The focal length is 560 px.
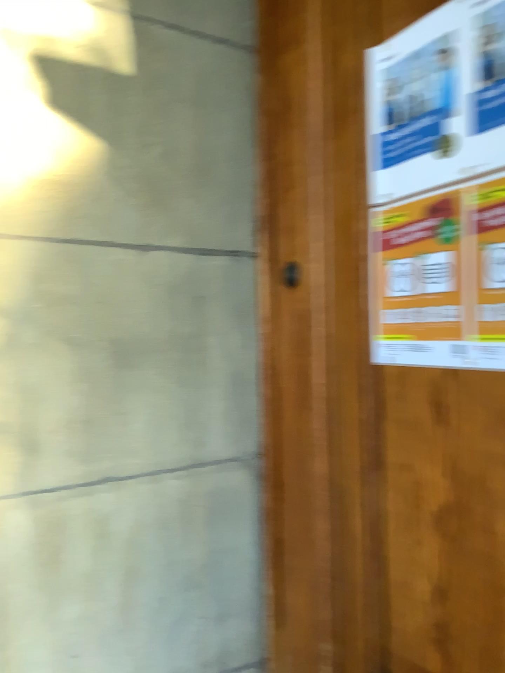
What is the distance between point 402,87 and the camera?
1.02 m

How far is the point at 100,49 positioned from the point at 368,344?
2.74 feet

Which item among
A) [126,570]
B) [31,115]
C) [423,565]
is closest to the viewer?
[423,565]

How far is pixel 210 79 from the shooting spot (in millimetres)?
1330

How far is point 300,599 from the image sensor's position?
4.38 ft

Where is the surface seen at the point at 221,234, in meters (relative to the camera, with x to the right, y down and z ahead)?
(-0.07, -0.23, 1.34)

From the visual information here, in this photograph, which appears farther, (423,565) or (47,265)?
(47,265)

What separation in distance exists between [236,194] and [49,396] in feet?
2.11

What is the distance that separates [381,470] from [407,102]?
68 centimetres

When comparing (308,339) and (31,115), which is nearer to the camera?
(31,115)

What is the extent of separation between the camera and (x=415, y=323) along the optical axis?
1000 millimetres

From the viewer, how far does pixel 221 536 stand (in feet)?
4.38

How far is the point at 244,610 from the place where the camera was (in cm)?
137

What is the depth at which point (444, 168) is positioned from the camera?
94 cm

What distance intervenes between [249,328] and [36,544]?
0.66 metres

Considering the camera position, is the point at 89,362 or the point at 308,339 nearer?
the point at 89,362

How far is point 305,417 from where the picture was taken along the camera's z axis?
1.32 metres

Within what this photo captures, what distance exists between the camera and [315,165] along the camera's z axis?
1.26 m

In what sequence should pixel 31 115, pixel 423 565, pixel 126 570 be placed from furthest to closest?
1. pixel 126 570
2. pixel 31 115
3. pixel 423 565

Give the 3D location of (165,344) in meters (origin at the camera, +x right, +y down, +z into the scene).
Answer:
(-0.19, 0.03, 1.26)

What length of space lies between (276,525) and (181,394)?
42 cm

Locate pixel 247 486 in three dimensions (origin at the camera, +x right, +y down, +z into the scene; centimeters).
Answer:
(-1, 39, 138)

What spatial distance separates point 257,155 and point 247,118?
0.30 ft
